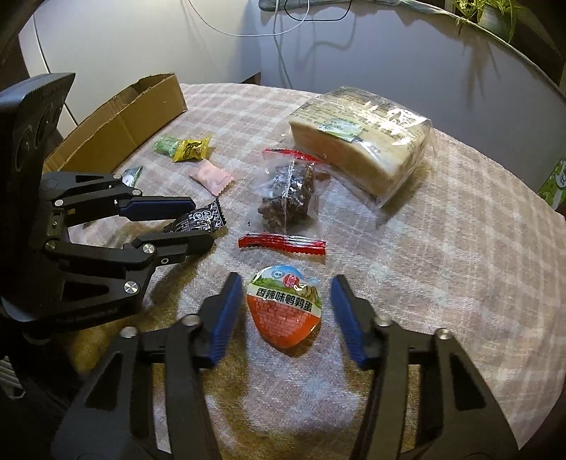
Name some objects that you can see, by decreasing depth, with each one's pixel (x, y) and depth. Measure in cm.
1. yellow candy: [186, 149]; 20.0 cm
2. pink candy packet: [215, 179]; 17.6 cm
3. packaged bread: [377, 142]; 14.2 cm
4. clear snack packet: [282, 214]; 13.5 cm
5. orange snack packet: [285, 308]; 10.1 cm

